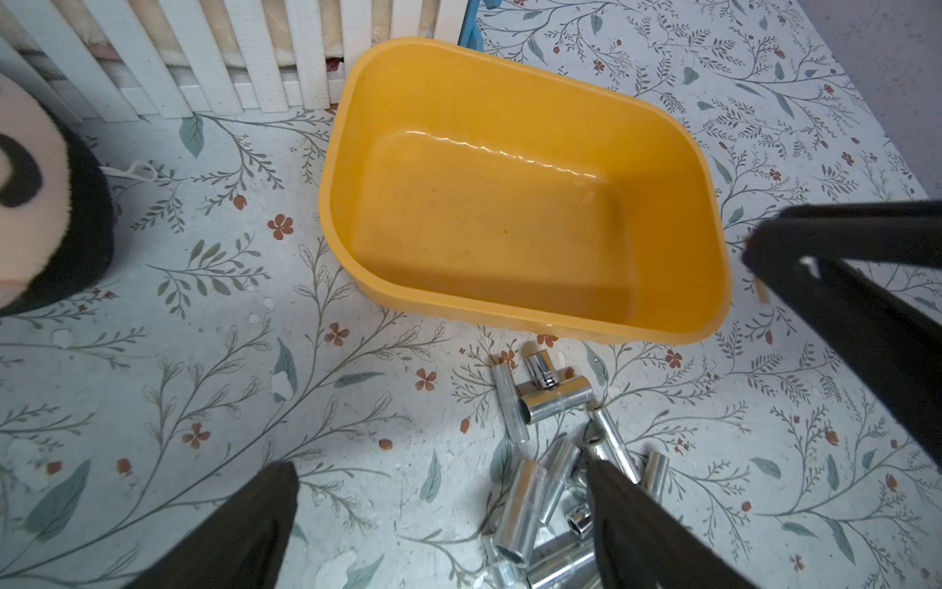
Q: Left or right: which way must the jaws travel to line up with the screws at pixel x=556, y=474?
A: right
Q: Still short of the screws at pixel x=556, y=474 after the jaws advance 130 millimeters straight ahead? Write 1 for yes and 0 for no.
A: 0
